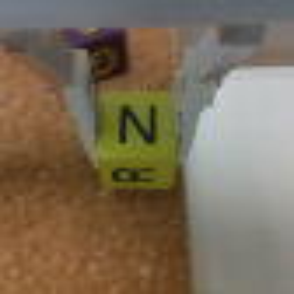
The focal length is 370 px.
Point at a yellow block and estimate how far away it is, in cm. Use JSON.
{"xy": [138, 145], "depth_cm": 17.4}
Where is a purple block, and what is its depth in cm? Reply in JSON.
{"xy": [106, 47], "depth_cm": 22.4}
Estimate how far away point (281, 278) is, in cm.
17.9
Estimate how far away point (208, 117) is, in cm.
23.0
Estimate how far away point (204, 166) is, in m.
0.213
